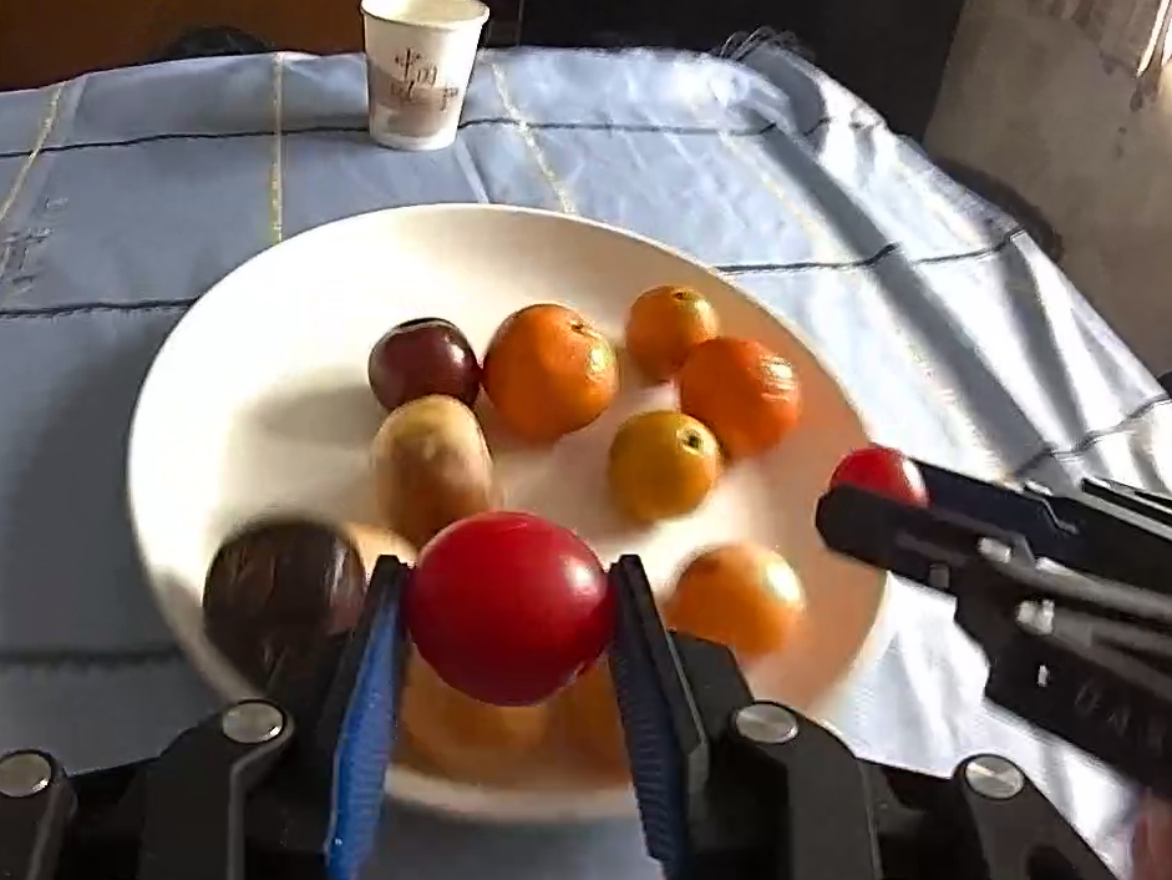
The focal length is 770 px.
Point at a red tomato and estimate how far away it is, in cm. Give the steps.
Location: (506, 596)
Opposite edges: (441, 531), (573, 677)
Span in pixels = sqrt((573 - 441)**2 + (677 - 531)**2) = 197 px
True span ~ 2.9 cm
Distance from the camera = focal length * true span / span in pixels = 770 * 2.9 / 197 = 11.3 cm
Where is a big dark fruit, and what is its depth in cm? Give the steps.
Location: (424, 354)
Opposite edges: (368, 368), (476, 359)
Span in pixels = sqrt((476 - 368)**2 + (368 - 359)**2) = 108 px
True span ~ 3.6 cm
Distance from the camera = focal length * true span / span in pixels = 770 * 3.6 / 108 = 25.7 cm
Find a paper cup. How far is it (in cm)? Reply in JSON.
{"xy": [424, 34], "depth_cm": 38.3}
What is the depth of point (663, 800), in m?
0.072
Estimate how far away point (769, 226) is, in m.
0.438
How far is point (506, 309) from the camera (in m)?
0.329
